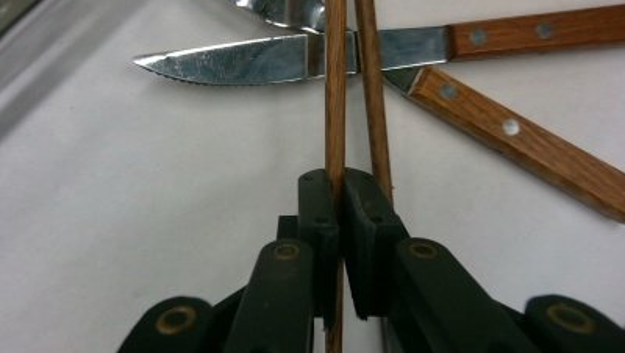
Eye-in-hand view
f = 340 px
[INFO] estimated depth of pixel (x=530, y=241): 13.2 cm
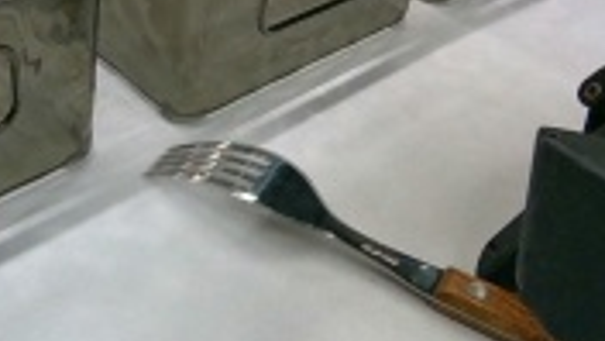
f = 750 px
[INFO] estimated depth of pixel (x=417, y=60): 35.4 cm
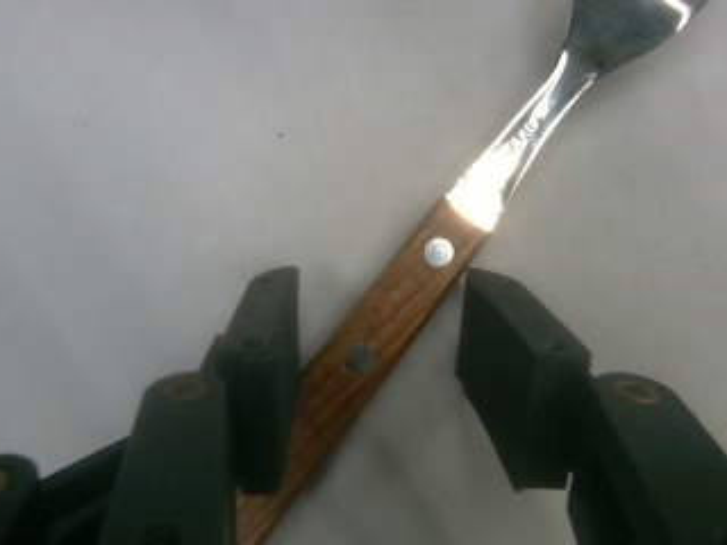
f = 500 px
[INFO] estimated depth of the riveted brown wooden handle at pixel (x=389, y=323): 10.7 cm
